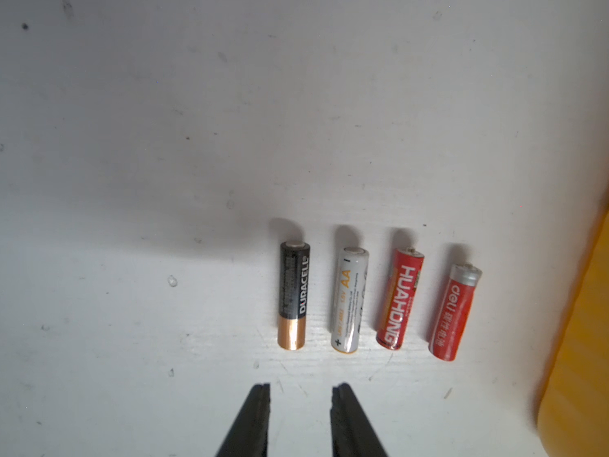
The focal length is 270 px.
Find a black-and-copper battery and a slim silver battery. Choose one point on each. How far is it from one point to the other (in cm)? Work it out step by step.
Black-and-copper battery: pixel (294, 250), depth: about 12.0 cm
Slim silver battery: pixel (354, 257), depth: about 12.3 cm
Difference across the image: about 2.7 cm
Depth difference = 12.3 - 12.0 = 0.3 cm
Distance = sqrt(difference across the image^2 + depth difference^2) = sqrt(2.7^2 + 0.3^2) = 2.7 cm
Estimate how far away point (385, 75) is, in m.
0.117
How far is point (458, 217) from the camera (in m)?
0.137
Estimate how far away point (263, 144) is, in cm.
11.9
